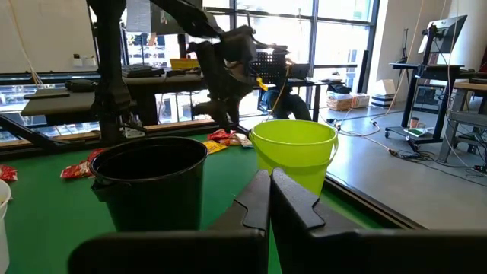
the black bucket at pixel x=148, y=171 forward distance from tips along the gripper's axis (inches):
10.1
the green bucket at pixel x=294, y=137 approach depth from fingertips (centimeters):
36.5
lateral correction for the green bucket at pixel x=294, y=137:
right
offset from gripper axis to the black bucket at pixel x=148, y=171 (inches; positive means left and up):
[+6.7, -5.4]
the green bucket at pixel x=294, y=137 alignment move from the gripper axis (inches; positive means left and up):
[-3.3, -4.7]
